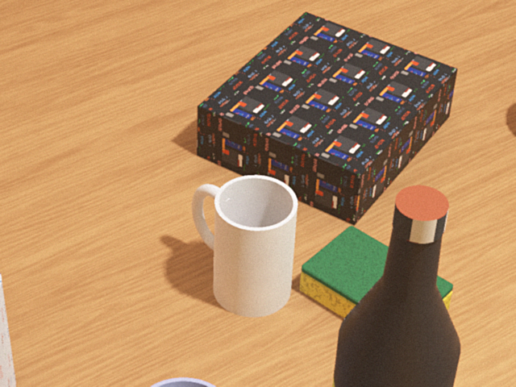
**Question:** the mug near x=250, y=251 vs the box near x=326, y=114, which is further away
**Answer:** the box

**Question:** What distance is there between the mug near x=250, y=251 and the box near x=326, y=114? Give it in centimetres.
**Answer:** 21 cm

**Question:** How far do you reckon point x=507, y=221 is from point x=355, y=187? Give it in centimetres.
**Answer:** 15 cm

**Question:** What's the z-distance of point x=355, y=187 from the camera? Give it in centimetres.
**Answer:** 110 cm

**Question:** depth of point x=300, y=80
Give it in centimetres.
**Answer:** 119 cm

